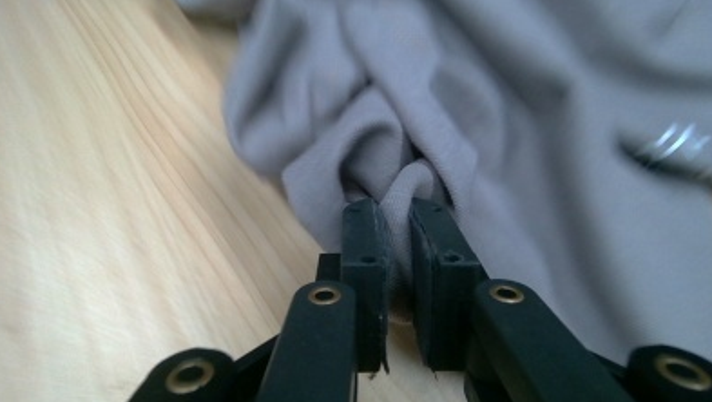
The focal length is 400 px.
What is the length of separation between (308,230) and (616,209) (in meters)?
0.121

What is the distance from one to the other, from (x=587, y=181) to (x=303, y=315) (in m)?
0.140

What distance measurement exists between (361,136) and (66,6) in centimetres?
16.4

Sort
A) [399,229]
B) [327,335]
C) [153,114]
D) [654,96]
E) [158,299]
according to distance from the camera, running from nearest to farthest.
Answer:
[327,335] → [399,229] → [158,299] → [153,114] → [654,96]

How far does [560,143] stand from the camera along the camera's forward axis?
0.167 m

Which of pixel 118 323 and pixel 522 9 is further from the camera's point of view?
pixel 522 9

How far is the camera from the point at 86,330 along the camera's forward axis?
12.0 cm

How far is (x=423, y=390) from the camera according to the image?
0.122 metres

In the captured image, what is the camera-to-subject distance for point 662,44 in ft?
0.712

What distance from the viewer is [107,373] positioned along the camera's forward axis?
0.115m

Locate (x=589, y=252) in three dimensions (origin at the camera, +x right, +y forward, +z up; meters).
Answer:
(0.087, 0.145, -0.019)

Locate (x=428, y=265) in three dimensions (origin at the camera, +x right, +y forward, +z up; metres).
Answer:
(0.015, 0.081, -0.013)

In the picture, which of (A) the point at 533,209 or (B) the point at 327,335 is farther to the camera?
(A) the point at 533,209

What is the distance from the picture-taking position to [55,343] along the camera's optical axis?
0.118 m

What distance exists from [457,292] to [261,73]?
12.7 cm

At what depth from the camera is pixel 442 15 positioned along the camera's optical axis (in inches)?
7.36

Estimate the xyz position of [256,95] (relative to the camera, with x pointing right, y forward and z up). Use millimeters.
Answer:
(-41, 162, 44)

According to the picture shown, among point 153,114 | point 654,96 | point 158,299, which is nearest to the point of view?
point 158,299

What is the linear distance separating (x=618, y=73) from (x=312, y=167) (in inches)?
7.12

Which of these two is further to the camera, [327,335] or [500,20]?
[500,20]

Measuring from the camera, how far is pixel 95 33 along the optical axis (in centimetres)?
18.0

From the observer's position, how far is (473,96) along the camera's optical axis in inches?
6.76

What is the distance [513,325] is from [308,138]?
0.342 ft
